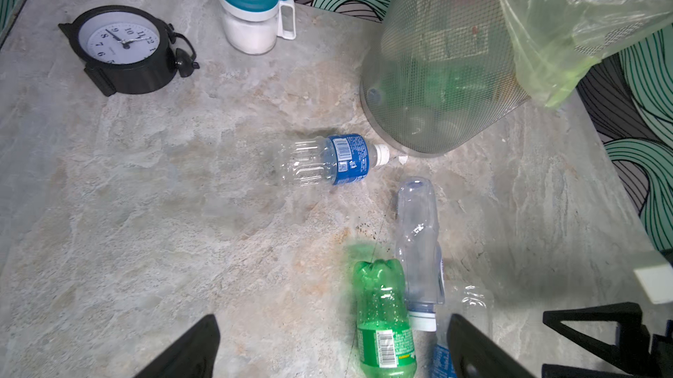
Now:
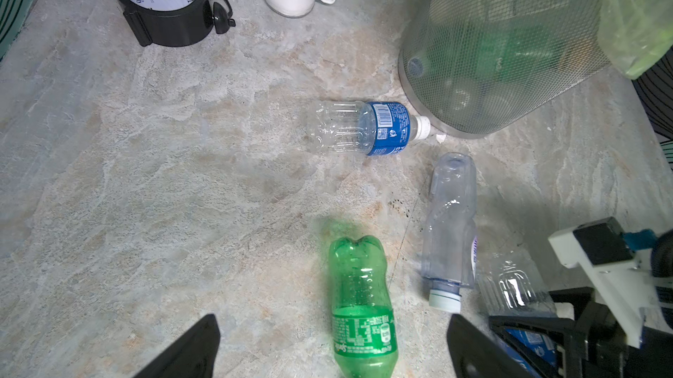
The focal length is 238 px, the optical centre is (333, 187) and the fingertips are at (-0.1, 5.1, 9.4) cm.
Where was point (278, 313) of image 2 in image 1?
[253, 348]
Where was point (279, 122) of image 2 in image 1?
[246, 159]
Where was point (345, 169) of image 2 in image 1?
[313, 198]
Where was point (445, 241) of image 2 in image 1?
[416, 263]
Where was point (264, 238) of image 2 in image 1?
[236, 276]
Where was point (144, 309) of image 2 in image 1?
[118, 361]
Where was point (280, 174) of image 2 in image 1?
[250, 210]
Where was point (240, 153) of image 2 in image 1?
[209, 194]
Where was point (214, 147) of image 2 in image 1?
[183, 191]
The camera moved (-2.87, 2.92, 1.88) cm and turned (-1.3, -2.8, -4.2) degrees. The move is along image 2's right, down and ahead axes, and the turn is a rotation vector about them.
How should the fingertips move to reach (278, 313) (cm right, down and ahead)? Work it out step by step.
Same point in image 1: (253, 348)
Lens distortion: small
With the camera's turn undone = (253, 348) rotated by (1.3, 2.8, 4.2) degrees = (256, 332)
Disparity in x = 256 - 278 = -22 px
Pixels from centre = 256 - 333 = -77 px
Depth = (focal length * move right - pixels from centre * move ahead) / disparity = (238 * (-2.87) - (-77) * 1.88) / (-22) = (-683.06 - (-144.76)) / (-22) = -538.3 / (-22) = 24.5 cm
Right of the camera ~ -5.7 cm
Down from the camera ~ 12.1 cm
Offset = (right, down, depth) - fingertips = (-5.7, 12.1, 24.5) - (-0.1, 5.1, 9.4) = (-5.6, 7.0, 15.1) cm
If I closed now, would that point be between the fingertips? no
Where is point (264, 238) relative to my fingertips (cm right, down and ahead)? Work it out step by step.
Same point in image 1: (236, 276)
Lens distortion: small, but non-square pixels can throw off triangulation
Depth by eye ~ 27.0 cm
Right of the camera ~ -7.8 cm
Down from the camera ~ 5.5 cm
Offset = (right, down, depth) - fingertips = (-7.8, 5.5, 27.0) - (-0.1, 5.1, 9.4) = (-7.7, 0.4, 17.6) cm
If I closed now, would that point be between the fingertips? no
